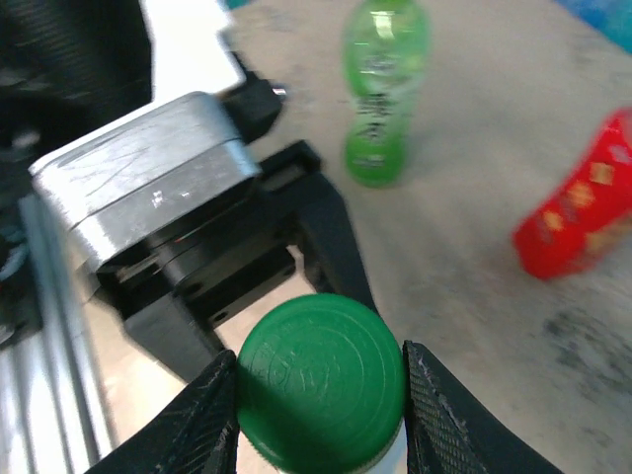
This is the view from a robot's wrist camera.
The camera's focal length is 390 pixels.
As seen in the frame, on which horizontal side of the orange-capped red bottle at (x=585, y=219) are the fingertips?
Left
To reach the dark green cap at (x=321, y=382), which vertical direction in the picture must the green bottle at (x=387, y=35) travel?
Down
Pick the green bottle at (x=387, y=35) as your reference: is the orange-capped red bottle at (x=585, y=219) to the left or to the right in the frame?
Right
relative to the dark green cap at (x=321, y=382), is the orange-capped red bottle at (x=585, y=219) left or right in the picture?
Right
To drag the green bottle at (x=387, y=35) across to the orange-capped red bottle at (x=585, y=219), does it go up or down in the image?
Down
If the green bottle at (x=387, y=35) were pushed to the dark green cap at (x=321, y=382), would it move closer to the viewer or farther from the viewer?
Closer
